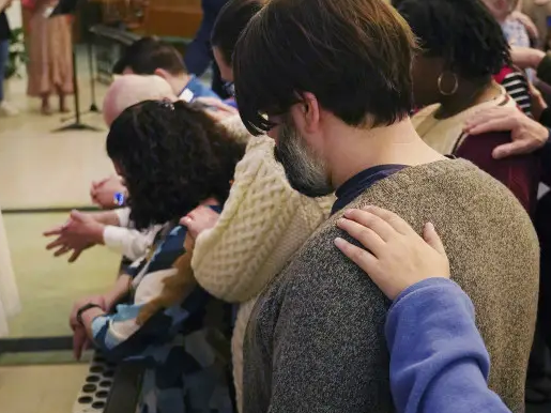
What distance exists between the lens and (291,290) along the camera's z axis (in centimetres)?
106

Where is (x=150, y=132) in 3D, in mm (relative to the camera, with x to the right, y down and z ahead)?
(-311, -183, 2295)

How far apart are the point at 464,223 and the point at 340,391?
0.27 meters

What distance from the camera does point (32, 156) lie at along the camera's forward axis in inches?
304

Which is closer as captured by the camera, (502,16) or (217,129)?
(217,129)

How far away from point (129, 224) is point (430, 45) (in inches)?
55.6

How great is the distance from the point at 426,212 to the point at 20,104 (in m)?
9.84

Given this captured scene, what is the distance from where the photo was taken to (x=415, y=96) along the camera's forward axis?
216cm

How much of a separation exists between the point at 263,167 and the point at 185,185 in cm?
69

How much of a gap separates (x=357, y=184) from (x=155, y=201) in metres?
1.20

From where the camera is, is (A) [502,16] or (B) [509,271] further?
(A) [502,16]

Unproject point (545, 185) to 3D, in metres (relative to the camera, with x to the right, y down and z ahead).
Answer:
(0.78, -0.06, 2.57)

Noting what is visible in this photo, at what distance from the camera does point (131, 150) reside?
7.54ft

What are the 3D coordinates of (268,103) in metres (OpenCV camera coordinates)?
(-0.01, -0.13, 1.14)

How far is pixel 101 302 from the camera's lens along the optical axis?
2519mm

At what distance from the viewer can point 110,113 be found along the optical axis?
126 inches

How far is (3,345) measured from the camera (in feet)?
13.0

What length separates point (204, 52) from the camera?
4.37 meters

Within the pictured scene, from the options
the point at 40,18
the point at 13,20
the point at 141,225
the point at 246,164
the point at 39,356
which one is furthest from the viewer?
the point at 13,20

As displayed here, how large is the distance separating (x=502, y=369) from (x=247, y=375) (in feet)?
1.17

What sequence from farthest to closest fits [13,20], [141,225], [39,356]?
1. [13,20]
2. [39,356]
3. [141,225]

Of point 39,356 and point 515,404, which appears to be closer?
point 515,404

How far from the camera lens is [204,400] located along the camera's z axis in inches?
87.4
